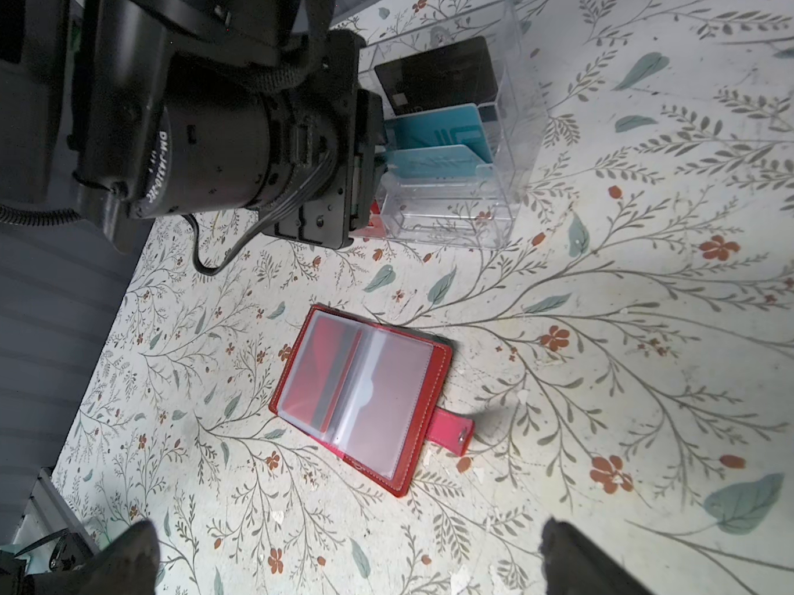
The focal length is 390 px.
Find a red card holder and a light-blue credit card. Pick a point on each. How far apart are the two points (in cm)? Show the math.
Red card holder: at (359, 388), depth ≈ 31.2 cm
Light-blue credit card: at (452, 124), depth ≈ 26.0 cm
Difference in the image plane ≈ 18.4 cm
Depth difference = 31.2 − 26.0 = 5.2 cm
Total distance = √(difference in the image plane² + depth difference²) = √(18.4² + 5.2²) = 19.1 cm
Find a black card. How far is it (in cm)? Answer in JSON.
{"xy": [437, 78], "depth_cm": 26.2}
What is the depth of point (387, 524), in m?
0.27
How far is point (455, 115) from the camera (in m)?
0.25
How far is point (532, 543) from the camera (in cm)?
21.7
